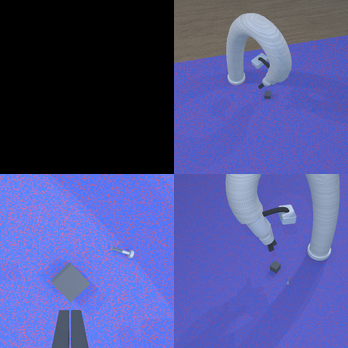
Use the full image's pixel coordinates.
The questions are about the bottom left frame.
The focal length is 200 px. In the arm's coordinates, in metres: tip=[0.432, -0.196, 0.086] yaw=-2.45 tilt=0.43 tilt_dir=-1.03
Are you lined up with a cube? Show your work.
Cube: pixel (70, 282)
Going straight down, the gripper lands at: (62, 283)
Error right in the picture ≈ 0.008 m
Error up in the picture ≈ 0.001 m
Picture right, in the arm's axes = (cos(yaw), sin(yaw)) = (cos(-2.45), sin(-2.45)) = (-0.770, -0.638)
Picture up, in the arm's axes = (-sin(yaw), cos(yaw)) = (0.638, -0.770)
Move = error right × picture right + error up × picture up = 0.008 × (-0.770, -0.638) + 0.001 × (0.638, -0.770) = (-0.006, -0.006) m
Goal = tip + move = (0.432, -0.196) + (-0.006, -0.006) = (0.426, -0.202) m
Distance to move = √((-0.006)² + (-0.006)²) = 0.008 m
Lined up (within 0.02 m)? 0.008 < 0.02, so yes
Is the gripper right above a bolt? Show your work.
Bolt: pixel (129, 253)
Going straight down, the gripper lands at: (62, 283)
Error right in the picture ≈ 0.079 m
Error up in the picture ≈ 0.032 m
Picture right, in the arm's axes = (cos(yaw), sin(yaw)) = (cos(-2.45), sin(-2.45)) = (-0.770, -0.638)
Picture up, in the arm's axes = (-sin(yaw), cos(yaw)) = (0.638, -0.770)
Move = error right × picture right + error up × picture up = 0.079 × (-0.770, -0.638) + 0.032 × (0.638, -0.770) = (-0.040, -0.075) m
Goal = tip + move = (0.432, -0.196) + (-0.040, -0.075) = (0.392, -0.271) m
Distance to move = √((-0.040)² + (-0.075)²) = 0.085 m
Lined up (within 0.02 m)? 0.085 ≥ 0.02, so no
